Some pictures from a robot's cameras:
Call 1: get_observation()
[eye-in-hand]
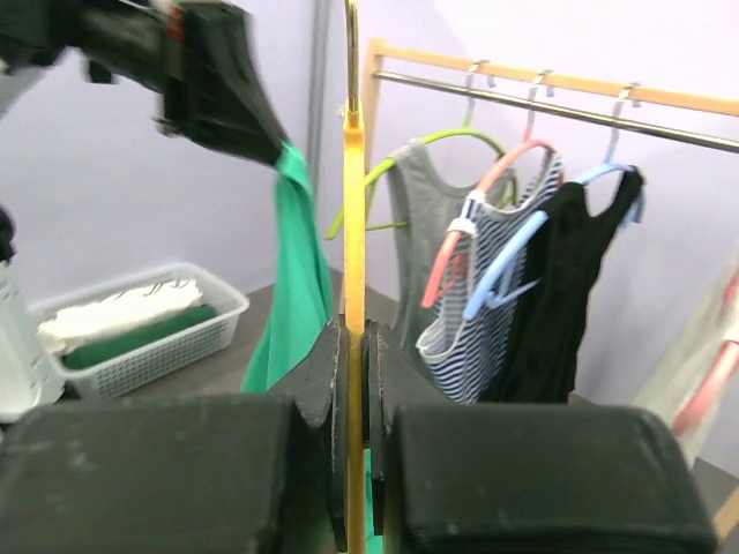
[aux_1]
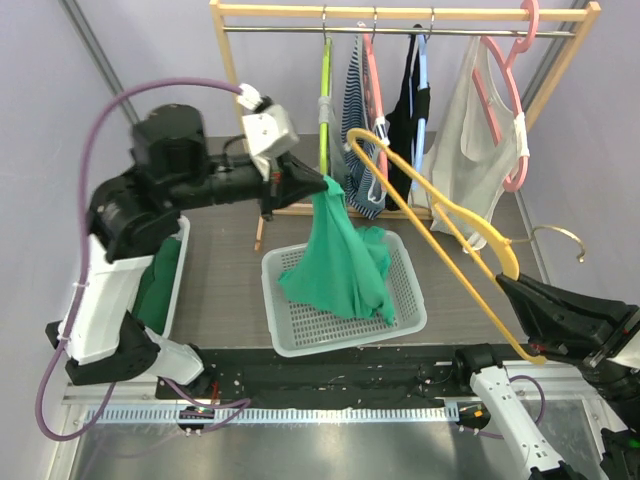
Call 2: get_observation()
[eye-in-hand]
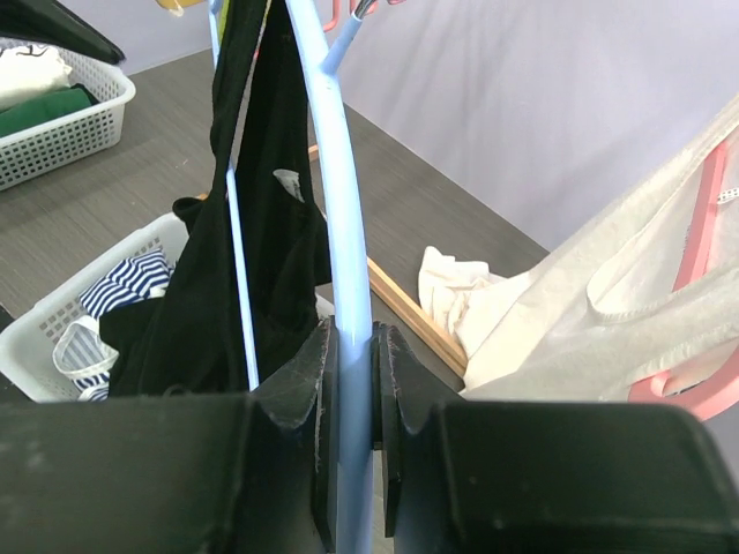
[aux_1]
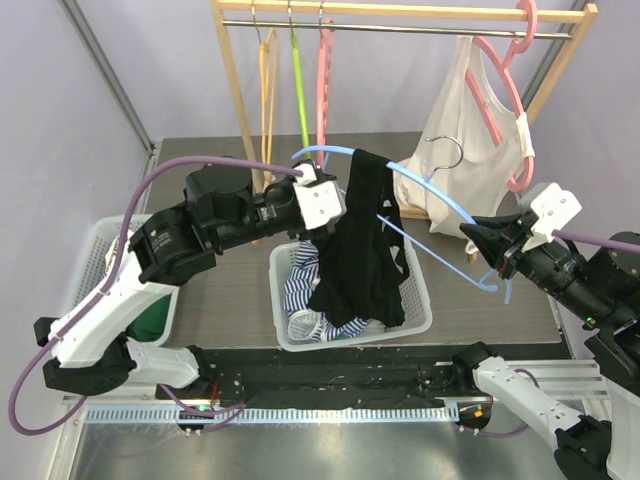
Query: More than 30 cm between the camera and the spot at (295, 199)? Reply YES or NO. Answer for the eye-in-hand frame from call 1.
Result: YES.
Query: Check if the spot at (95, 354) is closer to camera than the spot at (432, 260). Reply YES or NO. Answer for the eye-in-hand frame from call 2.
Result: YES.
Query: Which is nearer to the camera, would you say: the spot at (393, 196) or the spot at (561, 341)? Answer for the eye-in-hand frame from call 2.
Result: The spot at (561, 341) is closest.
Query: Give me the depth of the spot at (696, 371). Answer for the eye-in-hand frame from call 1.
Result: Approximately 31.2 cm.
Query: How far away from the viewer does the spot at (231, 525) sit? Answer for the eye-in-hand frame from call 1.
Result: Around 3.4 cm.
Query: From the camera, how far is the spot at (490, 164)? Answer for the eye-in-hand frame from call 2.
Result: 82.9 cm.
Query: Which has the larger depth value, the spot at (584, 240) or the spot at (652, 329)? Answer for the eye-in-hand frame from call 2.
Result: The spot at (584, 240) is more distant.
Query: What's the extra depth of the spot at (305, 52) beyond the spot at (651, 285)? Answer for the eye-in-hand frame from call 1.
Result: I'd say 28.0 cm.
